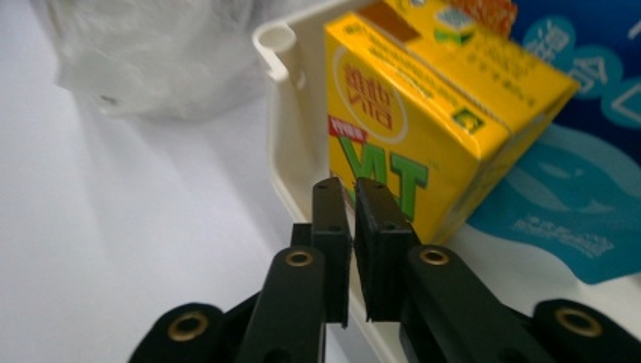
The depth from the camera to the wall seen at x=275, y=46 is 15 centimeters.
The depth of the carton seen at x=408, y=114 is 9 centimeters.
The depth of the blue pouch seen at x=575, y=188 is 12 centimeters.
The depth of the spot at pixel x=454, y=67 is 9 centimeters.
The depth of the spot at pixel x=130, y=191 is 21 centimeters.
